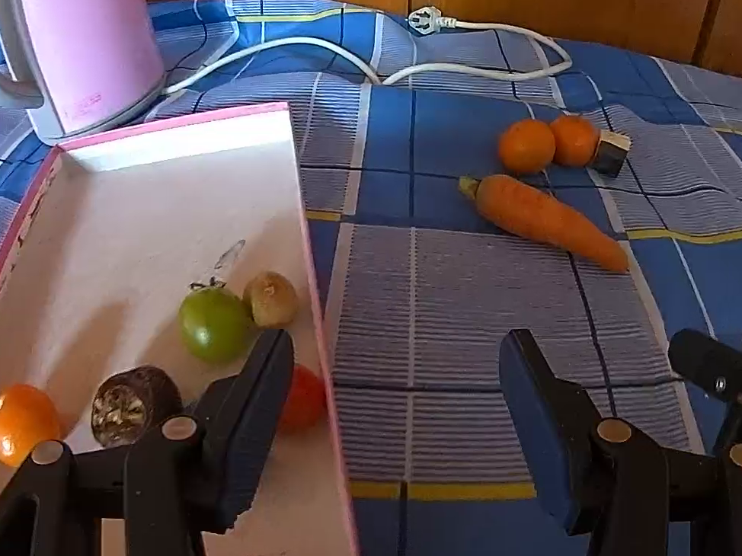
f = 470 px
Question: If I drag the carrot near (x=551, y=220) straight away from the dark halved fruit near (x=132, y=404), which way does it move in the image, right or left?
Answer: right

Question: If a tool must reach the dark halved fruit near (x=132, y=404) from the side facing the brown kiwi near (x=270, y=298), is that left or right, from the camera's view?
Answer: right

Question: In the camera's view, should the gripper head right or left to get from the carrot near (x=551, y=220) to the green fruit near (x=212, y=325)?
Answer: left

